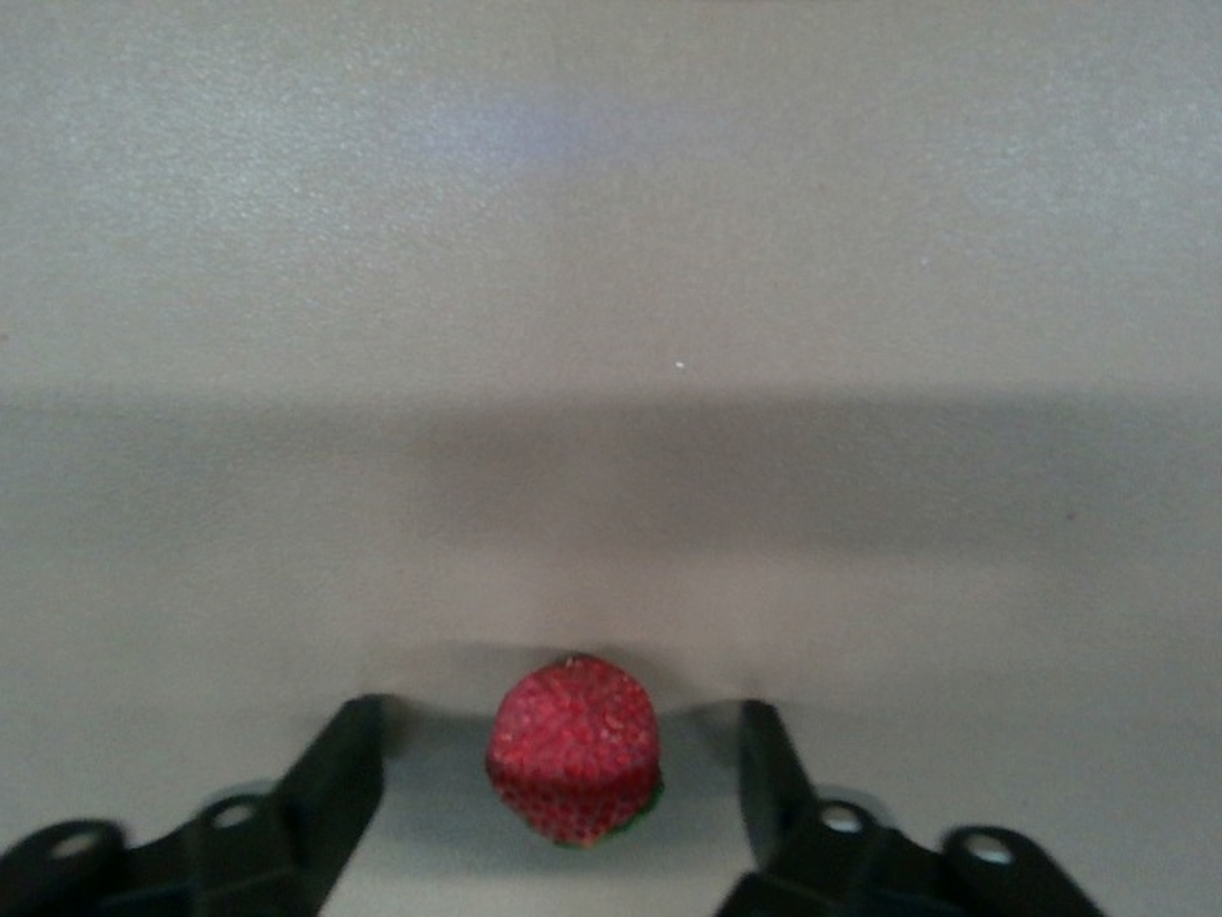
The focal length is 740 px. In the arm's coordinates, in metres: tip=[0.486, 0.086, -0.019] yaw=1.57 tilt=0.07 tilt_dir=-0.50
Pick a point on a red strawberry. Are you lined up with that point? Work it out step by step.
Red strawberry: at (575, 730)
Spot straight below the gripper: (567, 730)
Offset right in the picture: about 0.004 m
Offset up in the picture: about 0.016 m
Picture right, in the arm's axes = (cos(yaw), sin(yaw)) = (cos(1.57), sin(1.57)) = (0.001, 1.000)
Picture up, in the arm's axes = (-sin(yaw), cos(yaw)) = (-1.000, 0.001)
Move = offset right * picture right + offset up * picture up = 0.004 * (0.001, 1.000) + 0.016 * (-1.000, 0.001) = (-0.016, 0.004) m
Goal = tip + move = (0.486, 0.086) + (-0.016, 0.004) = (0.470, 0.090) m
Distance to move = sqrt((-0.016)^2 + 0.004^2) = 0.016 m
Lined up (within 0.02 m)? 0.016 < 0.02, so yes
